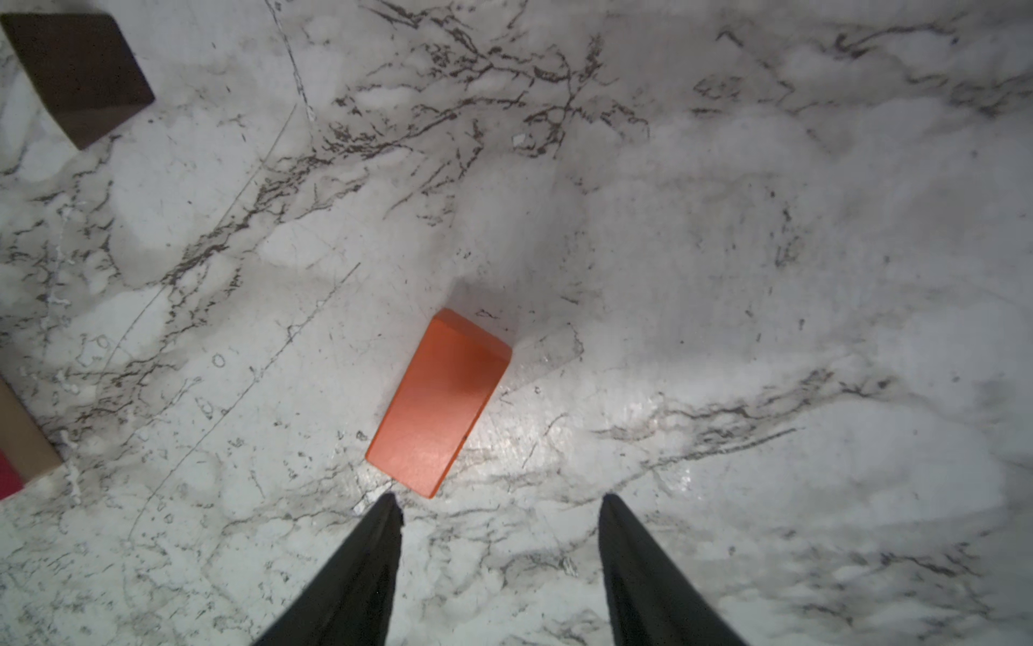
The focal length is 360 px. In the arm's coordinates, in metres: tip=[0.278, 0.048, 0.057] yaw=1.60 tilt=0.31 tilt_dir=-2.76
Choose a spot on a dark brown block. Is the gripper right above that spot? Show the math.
Dark brown block: at (73, 52)
Spot straight below the gripper: (511, 426)
Offset right in the picture: about -0.144 m
Offset up in the picture: about 0.124 m
Picture right, in the arm's axes = (cos(yaw), sin(yaw)) = (cos(1.60), sin(1.60)) = (-0.029, 1.000)
Picture up, in the arm's axes = (-sin(yaw), cos(yaw)) = (-1.000, -0.029)
Move = offset right * picture right + offset up * picture up = -0.144 * (-0.029, 1.000) + 0.124 * (-1.000, -0.029) = (-0.120, -0.148) m
Target = tip + move = (0.278, 0.048) + (-0.120, -0.148) = (0.158, -0.100) m
Distance to move = sqrt((-0.120)^2 + (-0.148)^2) = 0.191 m
Lined up (within 0.02 m)? 0.191 >= 0.02, so no
